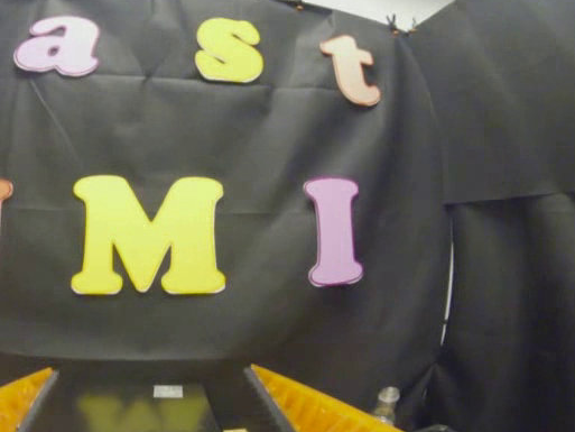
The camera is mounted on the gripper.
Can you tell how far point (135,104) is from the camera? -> 75.3 cm
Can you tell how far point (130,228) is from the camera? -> 71.5 cm
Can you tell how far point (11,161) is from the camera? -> 61.1 cm
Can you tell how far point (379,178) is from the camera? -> 96.5 cm
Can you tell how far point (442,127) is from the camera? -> 107.6 cm
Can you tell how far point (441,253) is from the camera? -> 101.9 cm
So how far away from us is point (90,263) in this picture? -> 66.5 cm
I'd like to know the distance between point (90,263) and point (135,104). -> 43.4 cm
